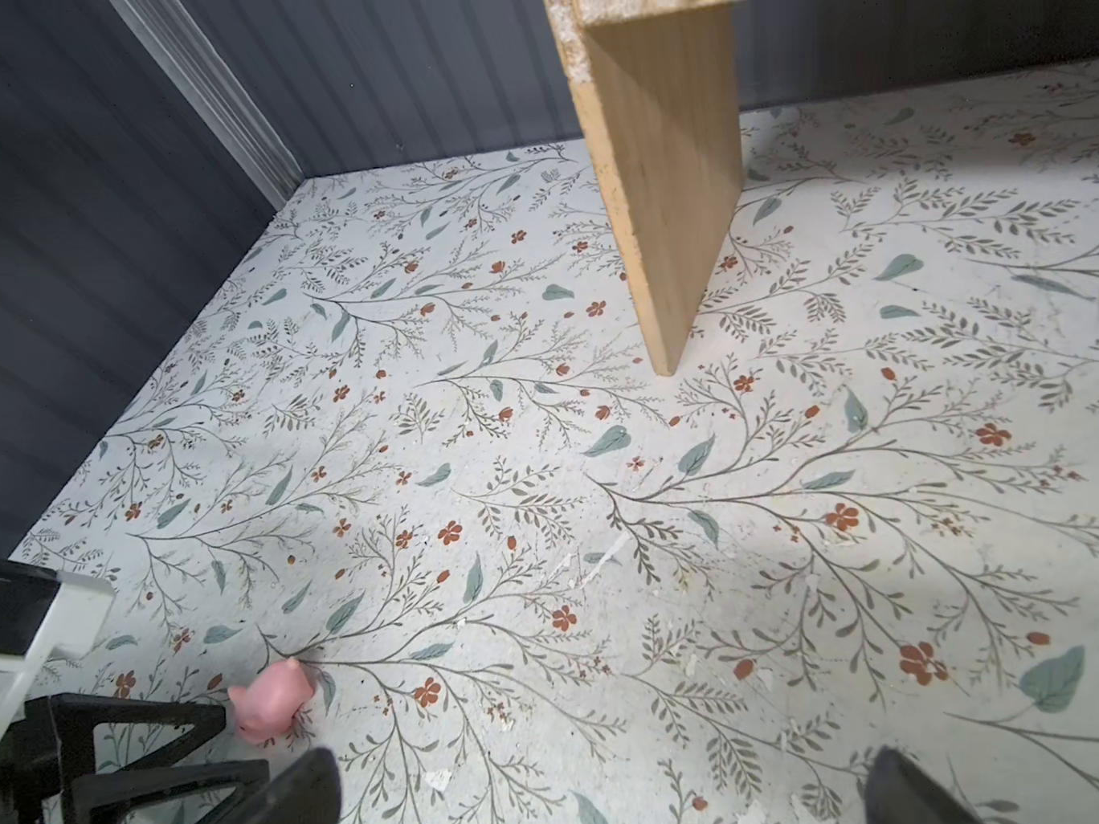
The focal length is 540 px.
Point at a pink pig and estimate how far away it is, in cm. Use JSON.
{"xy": [270, 700], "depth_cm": 31.2}
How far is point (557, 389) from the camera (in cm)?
40.2
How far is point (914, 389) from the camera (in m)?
0.317
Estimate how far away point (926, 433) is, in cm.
30.2
